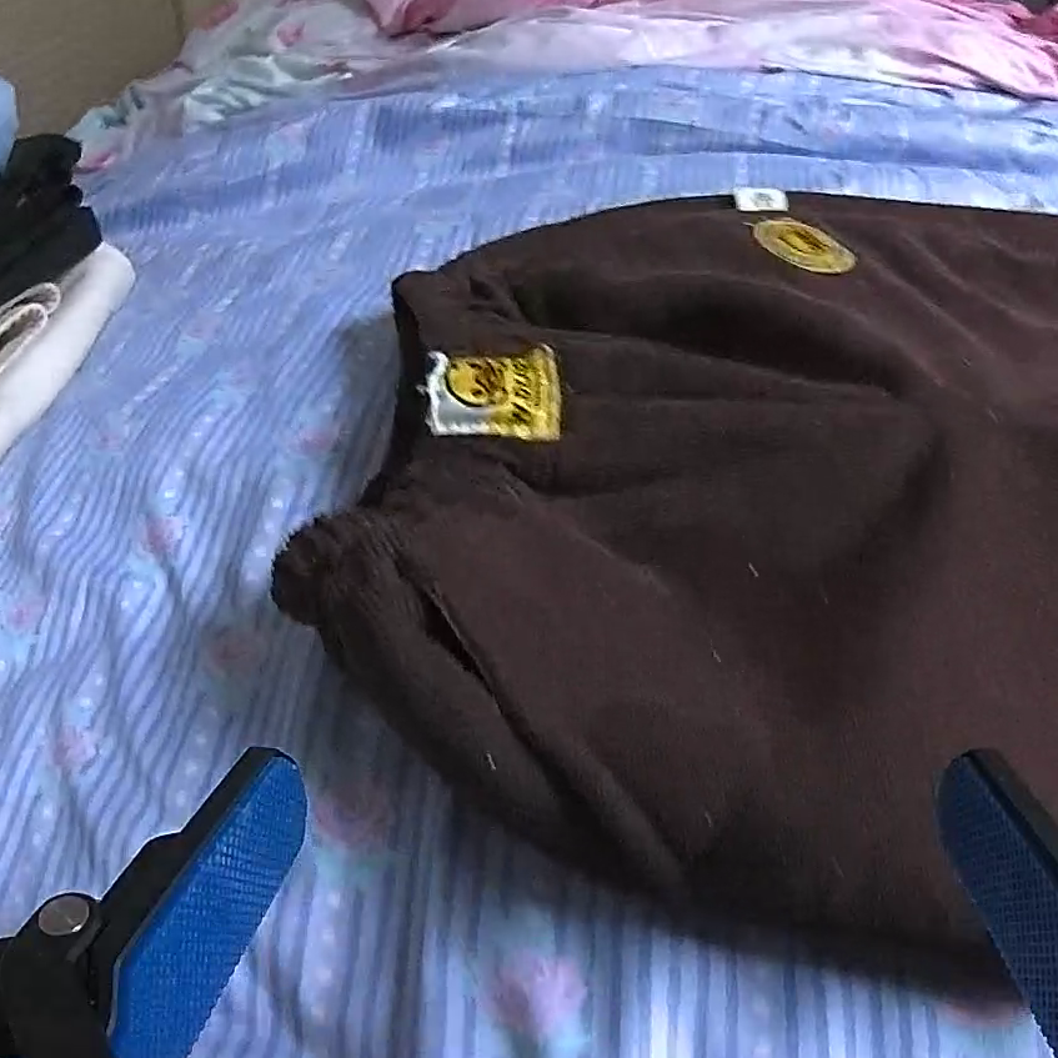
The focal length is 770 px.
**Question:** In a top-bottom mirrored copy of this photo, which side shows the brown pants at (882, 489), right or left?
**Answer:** right

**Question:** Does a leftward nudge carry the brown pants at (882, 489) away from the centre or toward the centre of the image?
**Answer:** toward the centre

